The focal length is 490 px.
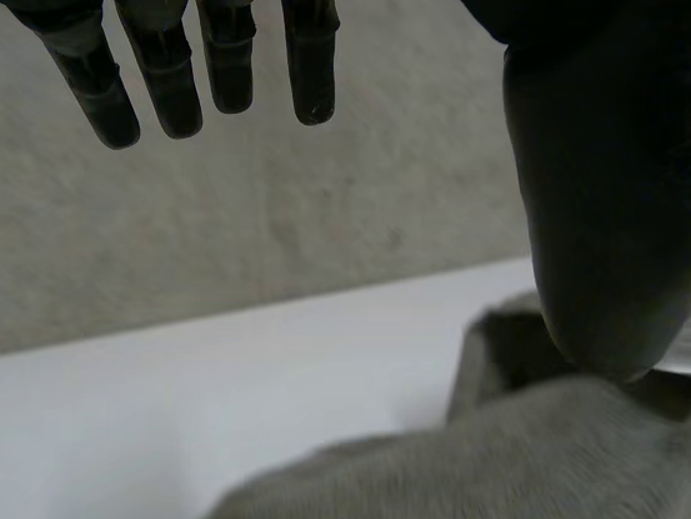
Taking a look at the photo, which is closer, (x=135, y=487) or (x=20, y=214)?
(x=135, y=487)

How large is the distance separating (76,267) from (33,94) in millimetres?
203

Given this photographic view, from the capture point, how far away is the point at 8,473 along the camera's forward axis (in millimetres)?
406

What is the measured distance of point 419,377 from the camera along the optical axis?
53.3 cm

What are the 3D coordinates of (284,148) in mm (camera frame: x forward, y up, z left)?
(660, 150, 83)

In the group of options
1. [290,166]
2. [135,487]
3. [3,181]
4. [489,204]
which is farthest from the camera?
[489,204]

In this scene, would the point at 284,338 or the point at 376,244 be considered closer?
the point at 284,338

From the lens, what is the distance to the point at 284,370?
0.55 m

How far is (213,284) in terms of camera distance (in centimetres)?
67.1

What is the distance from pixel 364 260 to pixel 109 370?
1.276 ft

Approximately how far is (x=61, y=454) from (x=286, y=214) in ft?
1.29

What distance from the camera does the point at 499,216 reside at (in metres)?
0.85

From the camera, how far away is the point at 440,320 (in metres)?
0.66

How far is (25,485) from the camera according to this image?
0.39 meters

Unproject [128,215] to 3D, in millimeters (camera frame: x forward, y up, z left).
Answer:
(600, 55, 271)

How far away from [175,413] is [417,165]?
492mm

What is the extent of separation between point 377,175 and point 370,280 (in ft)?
0.54

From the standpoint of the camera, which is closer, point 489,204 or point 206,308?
point 206,308

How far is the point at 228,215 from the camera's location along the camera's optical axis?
2.145 ft

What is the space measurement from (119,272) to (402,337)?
37.0cm

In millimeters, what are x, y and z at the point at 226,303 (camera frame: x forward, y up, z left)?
(687, -62, 168)

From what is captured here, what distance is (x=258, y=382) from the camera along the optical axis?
532 mm

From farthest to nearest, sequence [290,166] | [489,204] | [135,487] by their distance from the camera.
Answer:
[489,204] → [290,166] → [135,487]
